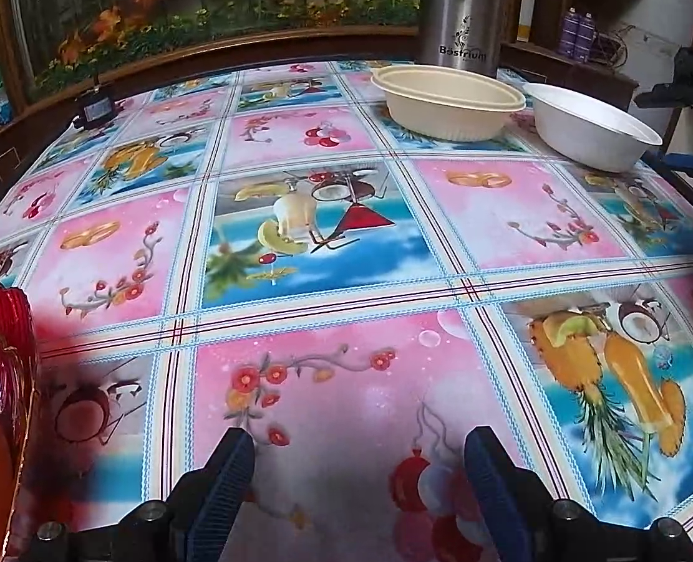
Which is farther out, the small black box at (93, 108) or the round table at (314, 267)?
small black box

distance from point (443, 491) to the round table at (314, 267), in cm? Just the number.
12.7

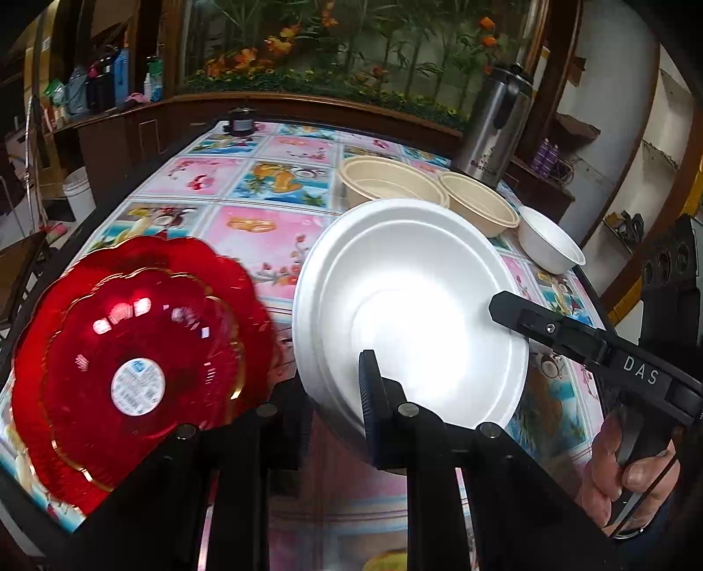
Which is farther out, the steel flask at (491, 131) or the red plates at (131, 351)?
steel flask

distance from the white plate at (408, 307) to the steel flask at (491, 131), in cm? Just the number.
52.7

